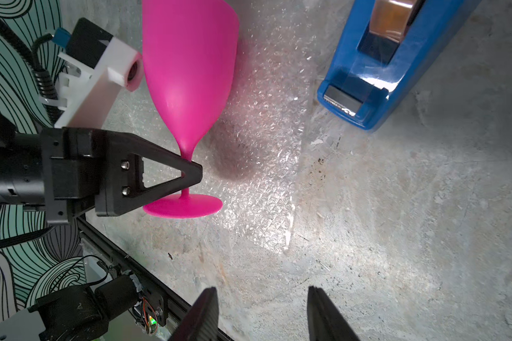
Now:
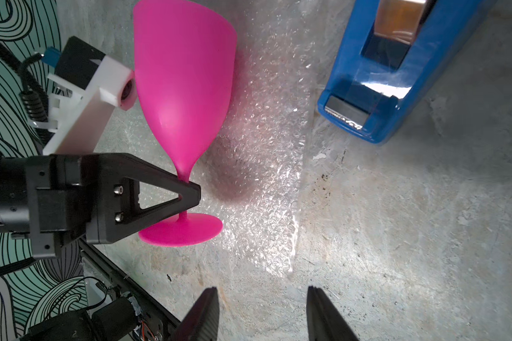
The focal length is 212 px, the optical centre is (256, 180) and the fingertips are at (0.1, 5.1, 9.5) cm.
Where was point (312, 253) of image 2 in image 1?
[307, 230]
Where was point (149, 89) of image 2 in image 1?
[157, 70]
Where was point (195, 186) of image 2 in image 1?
[197, 165]
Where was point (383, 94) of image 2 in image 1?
[374, 86]
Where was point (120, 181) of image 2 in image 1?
[126, 157]
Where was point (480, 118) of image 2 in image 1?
[457, 110]
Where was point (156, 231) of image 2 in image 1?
[160, 206]
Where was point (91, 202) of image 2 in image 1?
[100, 175]
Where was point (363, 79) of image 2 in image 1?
[358, 72]
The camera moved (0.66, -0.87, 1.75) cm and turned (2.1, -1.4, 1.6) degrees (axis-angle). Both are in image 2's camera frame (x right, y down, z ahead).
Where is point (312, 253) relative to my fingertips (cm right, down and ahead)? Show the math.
Same point in image 1: (307, 230)
Lens distortion: small, but non-square pixels can throw off triangulation
Depth by eye ≈ 19.4 cm
Right of the camera ≈ 5.2 cm
Down from the camera ≈ 6.2 cm
Offset = (right, down, depth) - fingertips = (5.2, 6.2, 19.4) - (0.1, 5.1, 9.5) = (5.1, 1.1, 9.9) cm
Would the fingertips close on that exact spot? no
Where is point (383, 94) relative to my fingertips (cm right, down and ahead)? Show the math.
Same point in image 1: (374, 86)
Lens distortion: small
With the camera's turn undone = (374, 86) rotated by (-2.1, 1.4, -1.6) degrees = (376, 91)
Shift in x = 376 - 383 = -7 px, too small to triangulate
Depth by eye ≈ 11.9 cm
Right of the camera ≈ 7.1 cm
Down from the camera ≈ -4.5 cm
Offset = (right, down, depth) - fingertips = (7.1, -4.5, 11.9) - (0.1, 5.1, 9.5) = (7.0, -9.6, 2.4) cm
Would the fingertips close on that exact spot? no
